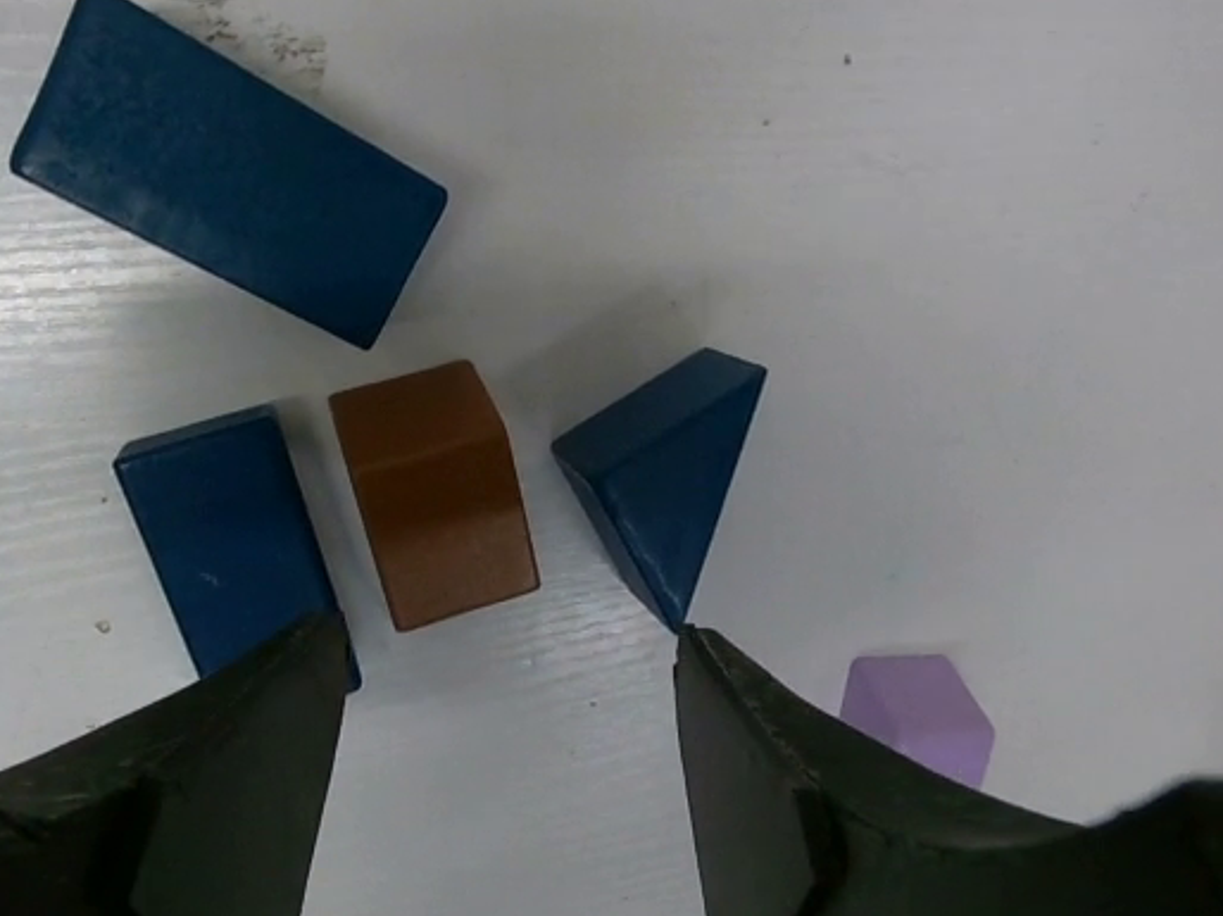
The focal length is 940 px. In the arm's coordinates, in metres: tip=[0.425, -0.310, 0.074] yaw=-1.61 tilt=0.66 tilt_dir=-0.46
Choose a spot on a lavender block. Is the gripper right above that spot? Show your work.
Lavender block: at (914, 705)
Going straight down, the gripper lands at: (459, 574)
Offset right in the image ≈ 0.118 m
Offset up in the image ≈ -0.049 m
Image right, in the arm's axes = (cos(yaw), sin(yaw)) = (cos(-1.61), sin(-1.61)) = (-0.039, -0.999)
Image up, in the arm's axes = (-sin(yaw), cos(yaw)) = (0.999, -0.039)
Move = offset right × image right + offset up × image up = 0.118 × (-0.039, -0.999) + (-0.049) × (0.999, -0.039) = (-0.054, -0.116) m
Goal = tip + move = (0.425, -0.310) + (-0.054, -0.116) = (0.371, -0.426) m
Distance to move = √((-0.054)² + (-0.116)²) = 0.128 m
Lined up (within 0.02 m)? 0.128 ≥ 0.02, so no
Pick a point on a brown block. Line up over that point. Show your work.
Brown block: at (424, 436)
Going straight down, the gripper lands at: (459, 574)
Offset right in the image ≈ -0.005 m
Offset up in the image ≈ 0.027 m
Image right, in the arm's axes = (cos(yaw), sin(yaw)) = (cos(-1.61), sin(-1.61)) = (-0.039, -0.999)
Image up, in the arm's axes = (-sin(yaw), cos(yaw)) = (0.999, -0.039)
Move = offset right × image right + offset up × image up = -0.005 × (-0.039, -0.999) + 0.027 × (0.999, -0.039) = (0.027, 0.004) m
Goal = tip + move = (0.425, -0.310) + (0.027, 0.004) = (0.452, -0.306) m
Distance to move = √(0.027² + 0.004²) = 0.027 m
Lined up already (within 0.02 m)? 0.027 ≥ 0.02, so no
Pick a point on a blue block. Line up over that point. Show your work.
Blue block: at (148, 132)
Going straight down, the gripper lands at: (459, 574)
Offset right in the image ≈ -0.047 m
Offset up in the image ≈ 0.076 m
Image right, in the arm's axes = (cos(yaw), sin(yaw)) = (cos(-1.61), sin(-1.61)) = (-0.039, -0.999)
Image up, in the arm's axes = (-sin(yaw), cos(yaw)) = (0.999, -0.039)
Move = offset right × image right + offset up × image up = -0.047 × (-0.039, -0.999) + 0.076 × (0.999, -0.039) = (0.078, 0.044) m
Goal = tip + move = (0.425, -0.310) + (0.078, 0.044) = (0.503, -0.266) m
Distance to move = √(0.078² + 0.044²) = 0.090 m
Lined up already (within 0.02 m)? 0.090 ≥ 0.02, so no
